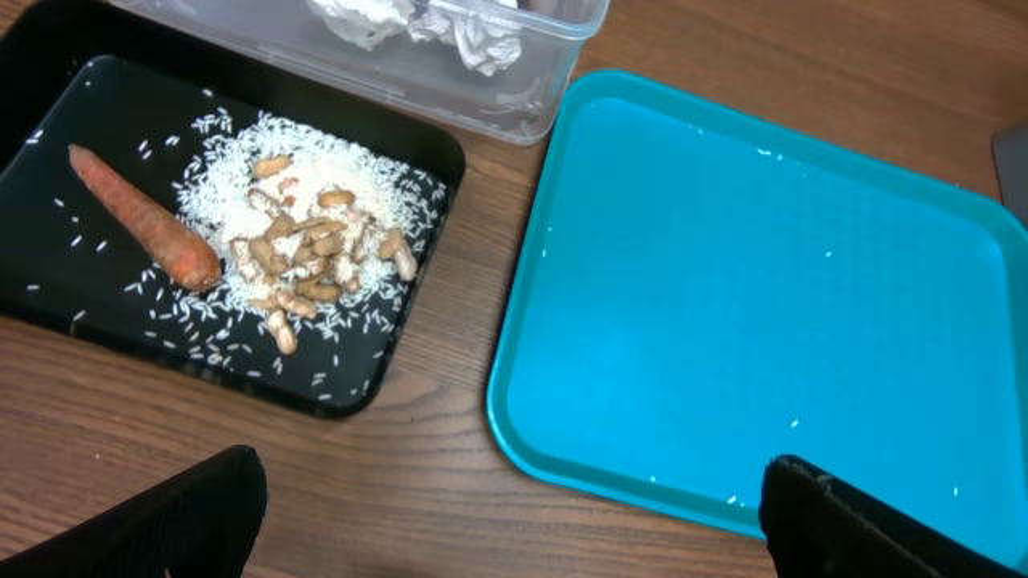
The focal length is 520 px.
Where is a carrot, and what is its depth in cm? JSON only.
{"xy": [177, 248], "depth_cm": 28.3}
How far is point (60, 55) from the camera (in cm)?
32.1
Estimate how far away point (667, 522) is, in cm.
32.0
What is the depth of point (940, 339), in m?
0.397
